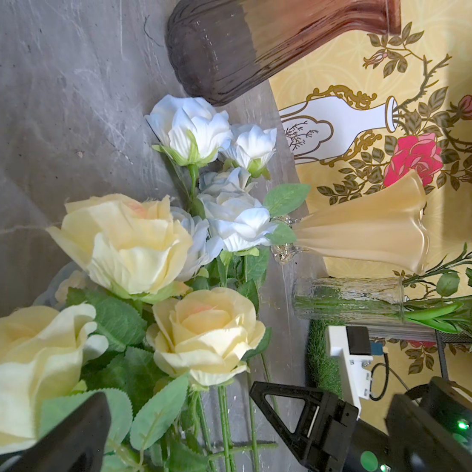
<question>How wide is the soft cream bloom at pixel [206, 330], for grasping purposes?</question>
<answer>76 millimetres</answer>
